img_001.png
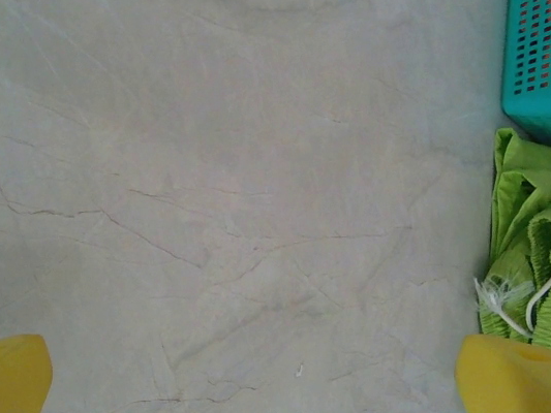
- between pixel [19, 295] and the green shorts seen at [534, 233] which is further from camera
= green shorts seen at [534, 233]
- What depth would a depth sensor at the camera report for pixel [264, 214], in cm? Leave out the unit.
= 23.8
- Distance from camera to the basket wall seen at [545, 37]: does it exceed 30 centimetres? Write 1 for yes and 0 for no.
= 1
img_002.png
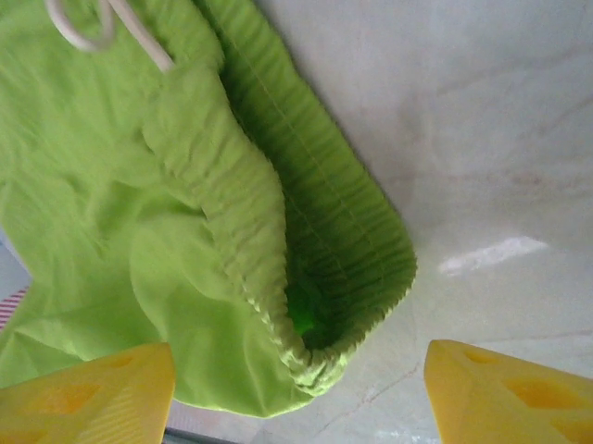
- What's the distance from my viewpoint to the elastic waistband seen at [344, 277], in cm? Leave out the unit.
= 13.9
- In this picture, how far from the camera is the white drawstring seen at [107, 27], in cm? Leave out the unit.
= 11.9
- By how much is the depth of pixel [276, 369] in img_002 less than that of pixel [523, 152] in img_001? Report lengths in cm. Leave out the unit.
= 34.1
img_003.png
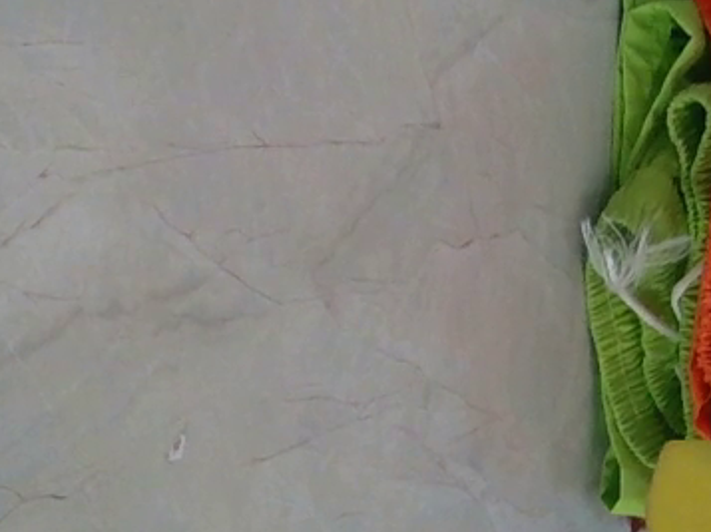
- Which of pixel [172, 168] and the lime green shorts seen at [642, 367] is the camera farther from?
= lime green shorts seen at [642, 367]
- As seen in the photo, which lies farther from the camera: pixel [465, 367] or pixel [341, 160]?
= pixel [465, 367]
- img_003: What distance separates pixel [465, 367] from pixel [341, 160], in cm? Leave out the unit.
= 12.2
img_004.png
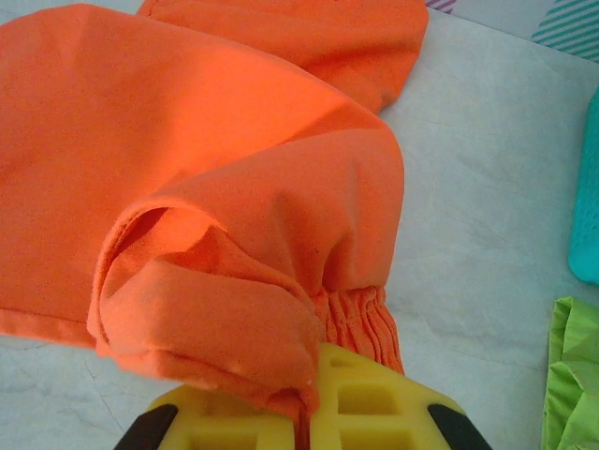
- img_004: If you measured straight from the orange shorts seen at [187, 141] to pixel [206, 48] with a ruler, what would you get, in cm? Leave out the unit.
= 7.6
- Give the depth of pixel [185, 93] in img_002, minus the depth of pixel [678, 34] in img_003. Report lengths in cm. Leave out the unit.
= -31.4
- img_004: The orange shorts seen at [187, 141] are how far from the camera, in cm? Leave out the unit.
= 29.6
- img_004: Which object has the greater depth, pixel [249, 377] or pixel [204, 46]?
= pixel [204, 46]
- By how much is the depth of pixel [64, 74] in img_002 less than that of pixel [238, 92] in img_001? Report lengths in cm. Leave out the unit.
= 4.8
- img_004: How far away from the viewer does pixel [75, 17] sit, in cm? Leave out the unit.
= 33.5
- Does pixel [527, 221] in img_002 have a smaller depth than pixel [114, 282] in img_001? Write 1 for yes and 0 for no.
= 1
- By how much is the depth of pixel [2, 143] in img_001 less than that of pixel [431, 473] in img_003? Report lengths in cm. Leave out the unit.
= 18.6
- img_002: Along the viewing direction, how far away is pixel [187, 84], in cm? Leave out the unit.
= 11.4
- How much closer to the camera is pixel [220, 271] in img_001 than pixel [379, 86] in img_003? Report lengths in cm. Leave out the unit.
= 6.1
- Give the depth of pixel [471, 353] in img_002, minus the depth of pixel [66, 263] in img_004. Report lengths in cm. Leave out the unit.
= -19.7
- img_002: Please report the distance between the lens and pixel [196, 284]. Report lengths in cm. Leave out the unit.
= 15.8
